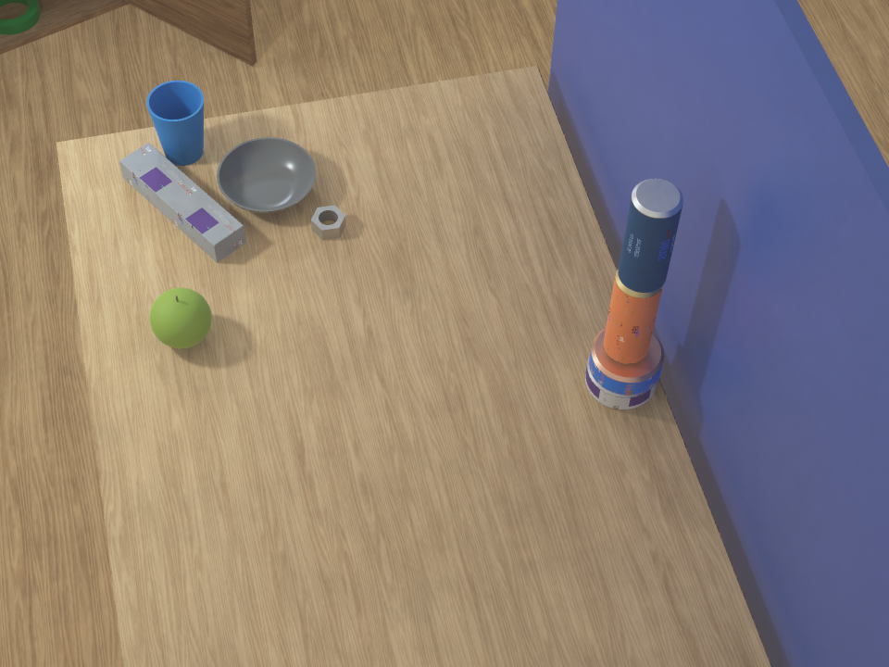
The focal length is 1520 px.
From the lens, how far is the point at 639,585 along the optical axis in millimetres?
1664

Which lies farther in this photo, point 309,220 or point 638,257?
point 309,220

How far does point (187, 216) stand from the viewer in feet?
6.274

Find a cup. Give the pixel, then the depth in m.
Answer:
(178,120), 1.925 m

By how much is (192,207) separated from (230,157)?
0.101 meters

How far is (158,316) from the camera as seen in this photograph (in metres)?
1.792

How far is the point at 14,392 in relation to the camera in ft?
8.418

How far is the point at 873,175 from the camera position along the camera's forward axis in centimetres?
122.9

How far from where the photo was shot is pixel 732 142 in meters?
1.514

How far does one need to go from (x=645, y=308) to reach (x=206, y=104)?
1534mm

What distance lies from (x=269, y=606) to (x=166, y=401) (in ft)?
0.974

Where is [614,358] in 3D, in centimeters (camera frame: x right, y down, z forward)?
(19.6, 2.8, 174.5)

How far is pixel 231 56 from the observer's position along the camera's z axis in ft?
9.991

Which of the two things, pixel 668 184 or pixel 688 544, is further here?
pixel 688 544

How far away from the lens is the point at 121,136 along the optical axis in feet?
6.683

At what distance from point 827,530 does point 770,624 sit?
0.814 ft

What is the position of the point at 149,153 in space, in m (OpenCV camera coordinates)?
(-0.384, -0.234, 1.973)

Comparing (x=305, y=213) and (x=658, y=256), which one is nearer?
(x=658, y=256)
